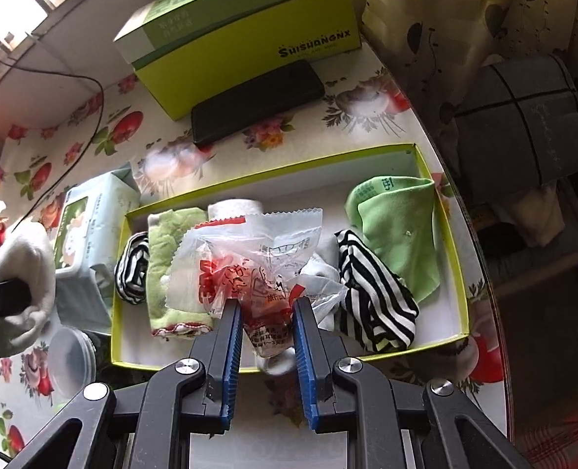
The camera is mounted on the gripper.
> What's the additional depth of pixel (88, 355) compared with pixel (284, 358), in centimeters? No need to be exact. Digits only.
3
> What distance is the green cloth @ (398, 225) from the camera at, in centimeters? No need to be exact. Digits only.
20
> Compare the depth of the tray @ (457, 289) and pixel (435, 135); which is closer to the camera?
tray @ (457, 289)
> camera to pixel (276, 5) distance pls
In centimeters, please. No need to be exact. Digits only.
26
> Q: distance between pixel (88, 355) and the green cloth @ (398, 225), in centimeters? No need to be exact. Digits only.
27
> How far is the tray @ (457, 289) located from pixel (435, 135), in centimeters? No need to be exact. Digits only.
31
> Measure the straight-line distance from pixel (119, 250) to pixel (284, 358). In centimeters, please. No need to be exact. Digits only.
20
